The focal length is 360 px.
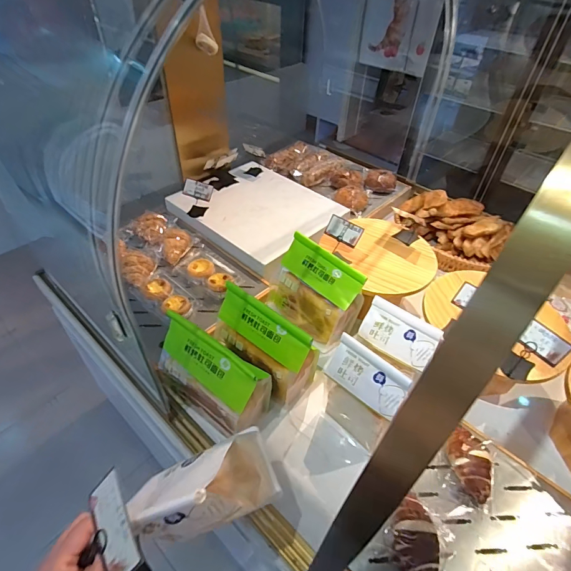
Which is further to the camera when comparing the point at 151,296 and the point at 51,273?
the point at 51,273

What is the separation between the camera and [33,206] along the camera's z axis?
2.009m

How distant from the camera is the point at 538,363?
680mm

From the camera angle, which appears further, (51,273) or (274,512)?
(51,273)

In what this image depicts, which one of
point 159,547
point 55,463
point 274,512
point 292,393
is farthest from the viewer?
point 55,463

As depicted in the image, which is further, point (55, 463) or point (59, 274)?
point (59, 274)

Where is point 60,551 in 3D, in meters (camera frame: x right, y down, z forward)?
(-0.203, 0.239, 0.327)

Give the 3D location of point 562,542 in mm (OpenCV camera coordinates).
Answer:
(419, 389, 550)

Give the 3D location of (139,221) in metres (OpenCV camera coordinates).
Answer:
(-0.417, -0.183, 1.042)

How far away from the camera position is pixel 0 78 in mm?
1681

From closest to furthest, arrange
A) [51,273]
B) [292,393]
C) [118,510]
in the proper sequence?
[118,510] → [292,393] → [51,273]

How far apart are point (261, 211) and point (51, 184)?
158.1 centimetres

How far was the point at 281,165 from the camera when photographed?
1350 mm

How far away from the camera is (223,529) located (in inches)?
44.61

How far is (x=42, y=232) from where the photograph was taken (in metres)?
2.036

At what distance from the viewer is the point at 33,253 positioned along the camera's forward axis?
2054mm

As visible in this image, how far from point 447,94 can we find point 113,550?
2459mm

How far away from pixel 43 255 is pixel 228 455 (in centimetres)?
213.0

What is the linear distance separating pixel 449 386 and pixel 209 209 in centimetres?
98.0

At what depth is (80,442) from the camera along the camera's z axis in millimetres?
1310

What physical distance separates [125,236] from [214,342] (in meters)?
0.575

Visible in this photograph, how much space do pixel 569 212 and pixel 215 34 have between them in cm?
107.9

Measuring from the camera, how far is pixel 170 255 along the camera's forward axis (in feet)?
3.159
